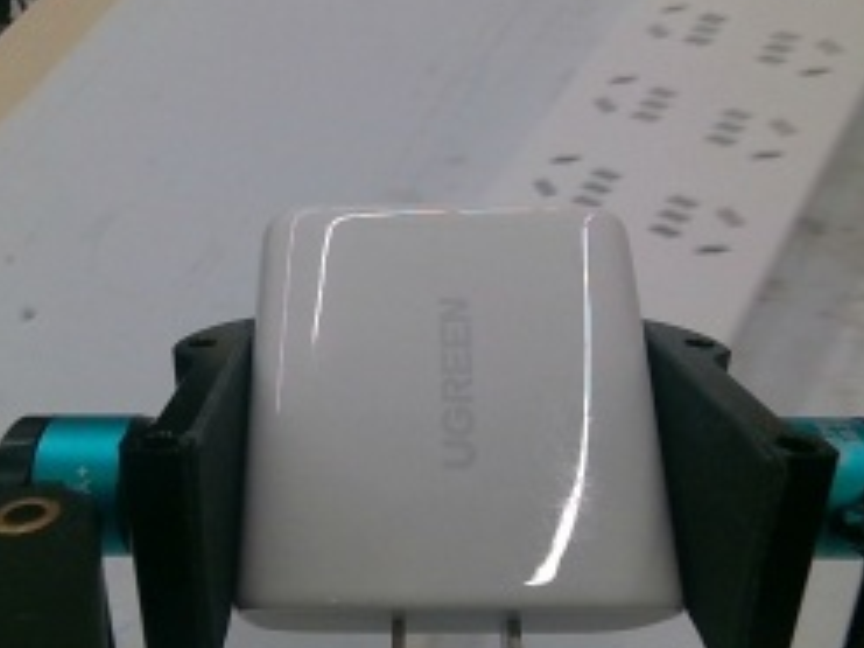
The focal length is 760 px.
- With zero at the image's left edge, would a horizontal ruler reading at the power strip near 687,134 exceed one at the white charger block near 459,502?
- Yes.
- If the white charger block near 459,502 and the power strip swapped places, which one would move rightward in the picture, the power strip or the white charger block near 459,502?
- The white charger block.
- In top-left-origin pixel coordinates, is the y of the white charger block near 459,502 minus the y of the power strip positive or negative?
- Positive.
